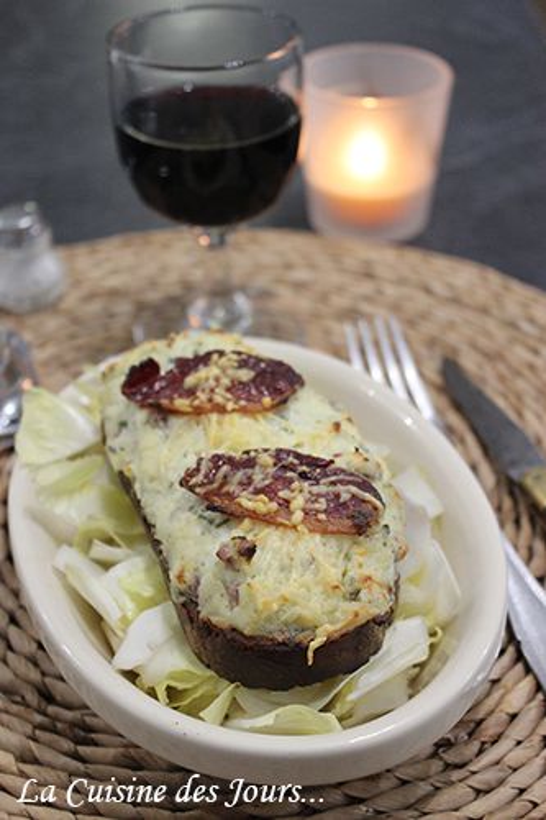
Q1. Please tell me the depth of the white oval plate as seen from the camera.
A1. 42.1cm

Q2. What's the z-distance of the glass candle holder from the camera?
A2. 74.2cm

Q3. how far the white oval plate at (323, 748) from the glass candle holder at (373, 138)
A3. 39.3cm

